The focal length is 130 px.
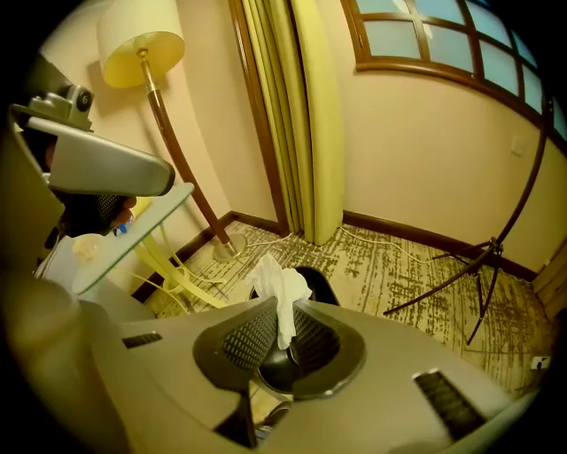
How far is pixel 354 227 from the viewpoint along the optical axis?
872 mm

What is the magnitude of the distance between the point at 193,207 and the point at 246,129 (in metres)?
0.681

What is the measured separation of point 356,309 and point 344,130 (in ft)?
2.832

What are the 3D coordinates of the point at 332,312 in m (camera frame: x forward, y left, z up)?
(0.074, -0.030, -0.053)

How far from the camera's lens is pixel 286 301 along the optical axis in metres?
0.098

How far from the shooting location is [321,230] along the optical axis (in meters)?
0.733

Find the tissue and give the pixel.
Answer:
(282, 287)

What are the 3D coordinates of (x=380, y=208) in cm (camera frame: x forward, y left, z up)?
(71.7, -58.9, 12.4)

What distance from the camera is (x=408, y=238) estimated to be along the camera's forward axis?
0.675 meters

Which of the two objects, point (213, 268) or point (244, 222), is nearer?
point (213, 268)

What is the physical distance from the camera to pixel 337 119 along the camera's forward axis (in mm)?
452

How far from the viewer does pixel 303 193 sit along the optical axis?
0.649 meters

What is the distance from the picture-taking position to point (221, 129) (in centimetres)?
64.3

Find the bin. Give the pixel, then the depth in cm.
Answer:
(316, 282), 35.2 cm

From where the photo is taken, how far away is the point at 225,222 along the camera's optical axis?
1139 millimetres

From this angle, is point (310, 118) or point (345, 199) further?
point (345, 199)

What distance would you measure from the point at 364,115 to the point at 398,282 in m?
0.831

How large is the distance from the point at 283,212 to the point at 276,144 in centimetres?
39.6

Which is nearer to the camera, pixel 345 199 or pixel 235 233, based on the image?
pixel 345 199
